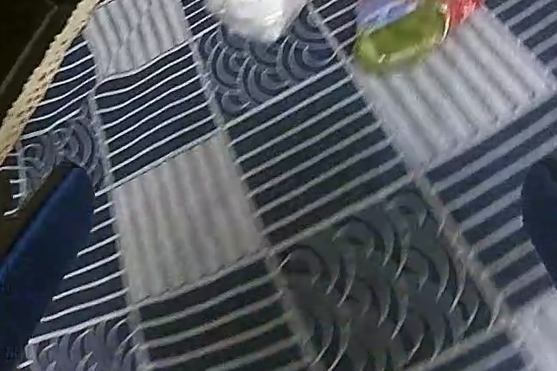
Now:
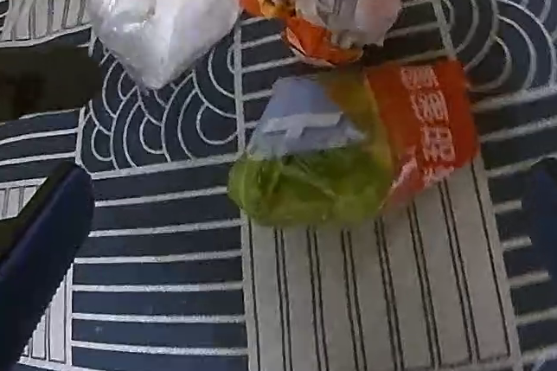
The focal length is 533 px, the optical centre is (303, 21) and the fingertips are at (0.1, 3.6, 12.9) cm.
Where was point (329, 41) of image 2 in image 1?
out of view
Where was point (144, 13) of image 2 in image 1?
out of view
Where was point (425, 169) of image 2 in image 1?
[460, 7]
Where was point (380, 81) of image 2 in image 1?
out of view
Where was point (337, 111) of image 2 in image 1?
out of view
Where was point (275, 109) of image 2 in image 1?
[367, 10]
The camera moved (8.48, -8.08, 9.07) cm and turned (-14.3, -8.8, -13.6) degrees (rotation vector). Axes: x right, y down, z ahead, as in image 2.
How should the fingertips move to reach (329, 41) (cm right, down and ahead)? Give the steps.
Same point in image 1: out of view, so can't triangulate
Depth ≈ 14.4 cm
Right of the camera = (x − centre x) × depth ÷ focal length = (329 − 303) × 14.4 ÷ 533 = 0.7 cm
Down from the camera = (y − centre y) × depth ÷ focal length = (41 − 21) × 14.4 ÷ 533 = 0.5 cm
Offset = (right, down, depth) − fingertips = (0.7, 0.5, 14.4) − (0.1, 3.6, 12.9) = (0.6, -3.1, 1.5) cm
Between the fingers? no
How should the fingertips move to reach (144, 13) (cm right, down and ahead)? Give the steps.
Same point in image 1: out of view, so can't triangulate
Depth ≈ 16.8 cm
Right of the camera ≈ -5.2 cm
Down from the camera ≈ -0.3 cm
Offset = (right, down, depth) − fingertips = (-5.2, -0.3, 16.8) − (0.1, 3.6, 12.9) = (-5.3, -3.9, 3.9) cm
Between the fingers? no
